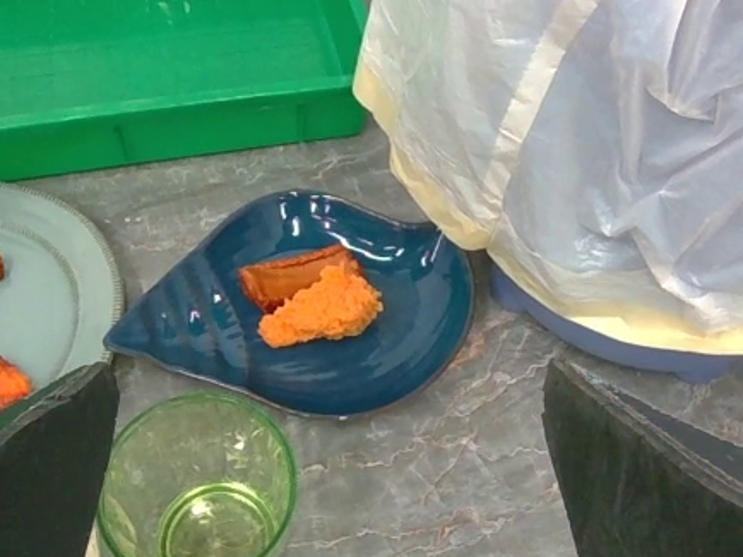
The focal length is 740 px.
Input: How far are the pincers' tips from the grey plate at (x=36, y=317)? Don't use digits.
Output: Thirty-four centimetres.
Input: left or right for the blue dish at (x=189, y=326)
Output: Left.
Input: How much does the wrist need to advance for the fingertips to be even with the blue dish at (x=189, y=326)? Don't use digits.
Output: Eighteen centimetres.
